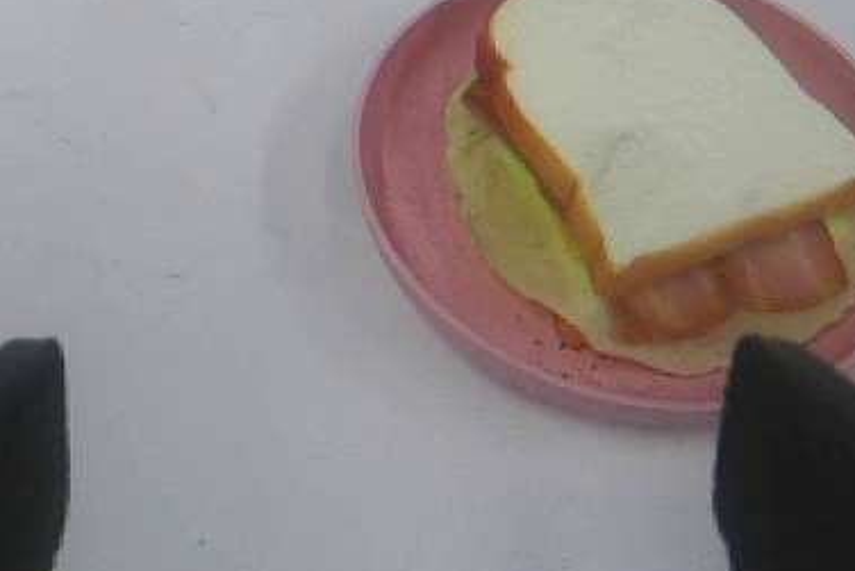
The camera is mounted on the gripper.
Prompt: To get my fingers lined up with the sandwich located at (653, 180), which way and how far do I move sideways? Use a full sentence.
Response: Measured sideways from the fingers, the position of the sandwich located at (653, 180) is 9.1 centimeters to the right.

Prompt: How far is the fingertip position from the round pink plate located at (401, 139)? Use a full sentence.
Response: Measured at the fingertips, my distance to the round pink plate located at (401, 139) is 32.6 centimeters.

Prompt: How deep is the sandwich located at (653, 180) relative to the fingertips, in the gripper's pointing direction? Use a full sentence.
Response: Depth-wise, along the approach, the sandwich located at (653, 180) lies in front of the fingers by 24.8 centimeters.

